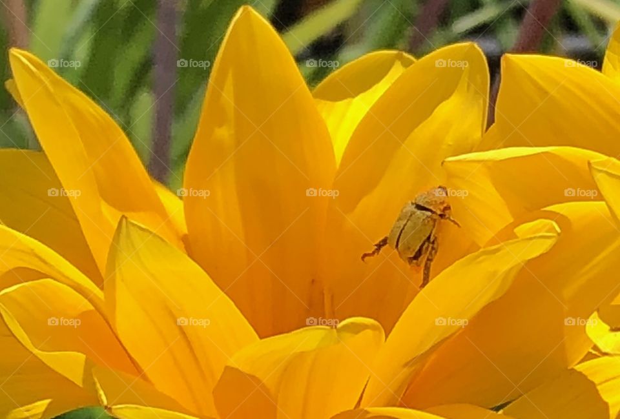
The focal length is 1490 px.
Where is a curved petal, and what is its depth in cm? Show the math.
Location: (259, 179)
Edges: (246, 6), (267, 334)
Apparent size = sqrt((267 - 246)**2 + (334 - 6)**2) = 329 px
Actual size ~ 3.2 cm
Depth = focal length * actual size / apparent size = 1490 * 3.2 / 329 = 14.5 cm
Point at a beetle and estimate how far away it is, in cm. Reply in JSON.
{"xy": [418, 230], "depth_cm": 13.9}
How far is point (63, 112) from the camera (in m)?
0.14
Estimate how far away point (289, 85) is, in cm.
14.4
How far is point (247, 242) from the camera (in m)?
0.15
